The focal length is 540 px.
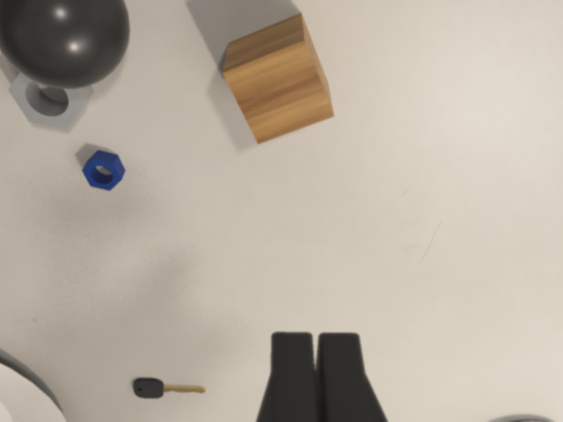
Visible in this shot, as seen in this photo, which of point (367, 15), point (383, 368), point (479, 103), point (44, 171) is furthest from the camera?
point (383, 368)

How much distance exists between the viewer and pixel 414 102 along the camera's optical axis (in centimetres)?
29.3

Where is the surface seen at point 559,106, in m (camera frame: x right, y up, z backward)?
(0.152, 0.057, -0.295)

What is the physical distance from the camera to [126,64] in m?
0.280

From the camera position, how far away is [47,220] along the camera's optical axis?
340 mm

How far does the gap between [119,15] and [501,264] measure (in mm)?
282

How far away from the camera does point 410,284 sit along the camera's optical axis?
37.5cm

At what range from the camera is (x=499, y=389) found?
1.470 ft

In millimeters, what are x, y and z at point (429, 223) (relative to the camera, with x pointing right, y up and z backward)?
(94, -8, -343)

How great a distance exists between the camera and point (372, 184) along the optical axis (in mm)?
325

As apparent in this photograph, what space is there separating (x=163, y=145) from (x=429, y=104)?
0.150 metres

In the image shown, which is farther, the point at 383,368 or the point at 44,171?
the point at 383,368

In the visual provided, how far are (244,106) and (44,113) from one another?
10.8 centimetres

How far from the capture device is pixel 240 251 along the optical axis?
356 millimetres

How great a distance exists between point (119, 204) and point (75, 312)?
107 mm

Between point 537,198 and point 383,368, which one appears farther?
point 383,368

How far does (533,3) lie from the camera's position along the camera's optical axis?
26.2 centimetres
